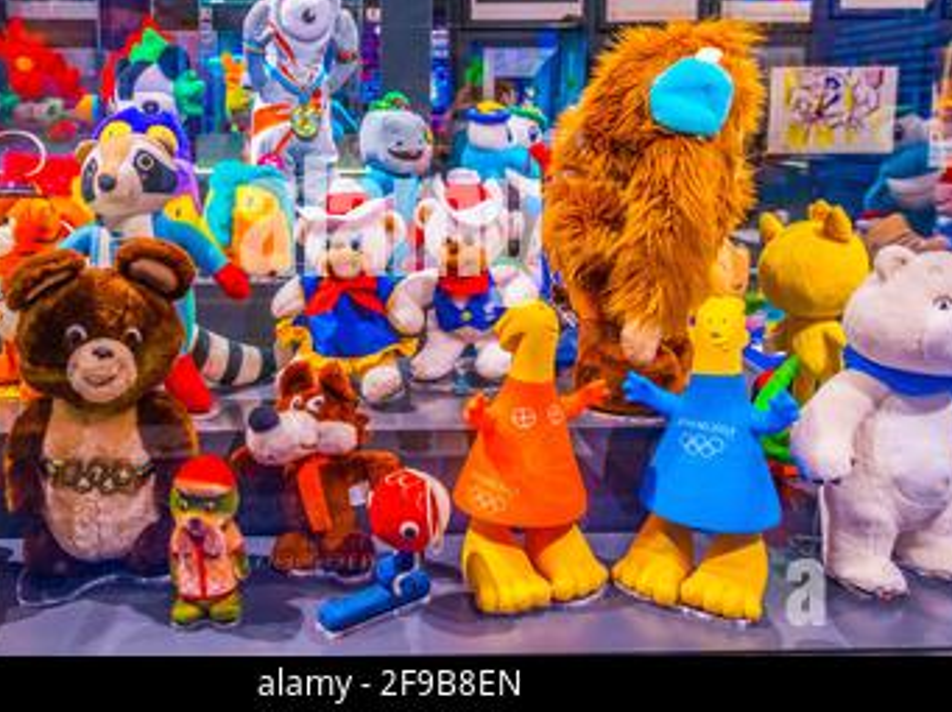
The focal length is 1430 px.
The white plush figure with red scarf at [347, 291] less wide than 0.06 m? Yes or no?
no

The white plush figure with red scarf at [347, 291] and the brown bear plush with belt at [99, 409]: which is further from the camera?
the white plush figure with red scarf

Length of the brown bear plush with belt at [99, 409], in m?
about 0.30 m

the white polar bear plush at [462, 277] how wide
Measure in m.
about 0.14 m

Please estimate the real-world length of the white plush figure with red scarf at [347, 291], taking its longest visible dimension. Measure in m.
about 0.24 m

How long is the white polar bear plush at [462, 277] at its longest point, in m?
about 0.22 m

